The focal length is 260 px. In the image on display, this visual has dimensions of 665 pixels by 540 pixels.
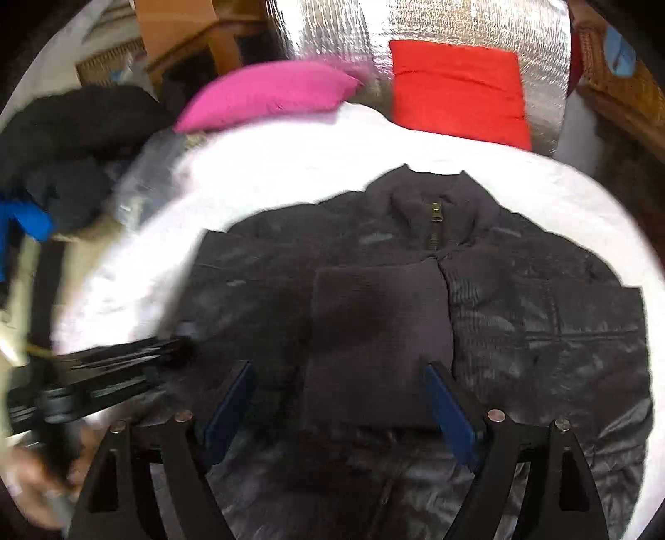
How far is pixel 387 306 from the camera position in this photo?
16.1cm

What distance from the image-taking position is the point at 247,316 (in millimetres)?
182

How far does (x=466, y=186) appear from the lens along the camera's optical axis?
26.3cm

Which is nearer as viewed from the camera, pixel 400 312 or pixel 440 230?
pixel 400 312

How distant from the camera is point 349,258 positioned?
0.215m

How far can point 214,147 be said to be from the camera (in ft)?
1.479

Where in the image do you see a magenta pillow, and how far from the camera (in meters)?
(266, 97), 0.363 meters

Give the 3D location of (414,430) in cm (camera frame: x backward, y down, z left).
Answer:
(-12.5, 8.0, -4.5)

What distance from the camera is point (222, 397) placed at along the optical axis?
0.266ft

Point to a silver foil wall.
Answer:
(457, 20)

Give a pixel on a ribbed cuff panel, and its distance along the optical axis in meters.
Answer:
(378,332), 0.154 meters

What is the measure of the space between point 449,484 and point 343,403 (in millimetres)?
81

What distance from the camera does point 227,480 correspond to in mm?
117

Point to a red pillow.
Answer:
[457, 91]

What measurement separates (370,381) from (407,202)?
190mm

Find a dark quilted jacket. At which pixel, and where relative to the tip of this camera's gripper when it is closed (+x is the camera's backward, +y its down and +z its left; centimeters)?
[415,299], offset (-3.2, -3.1, -5.1)

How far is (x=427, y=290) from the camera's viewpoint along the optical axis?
163 millimetres

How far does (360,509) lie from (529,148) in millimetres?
774

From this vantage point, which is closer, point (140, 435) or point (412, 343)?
point (140, 435)

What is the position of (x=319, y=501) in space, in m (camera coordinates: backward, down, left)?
(-0.106, 0.117, 0.009)

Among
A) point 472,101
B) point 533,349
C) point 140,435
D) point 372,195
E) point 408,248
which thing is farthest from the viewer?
point 472,101

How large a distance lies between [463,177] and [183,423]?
1.177ft
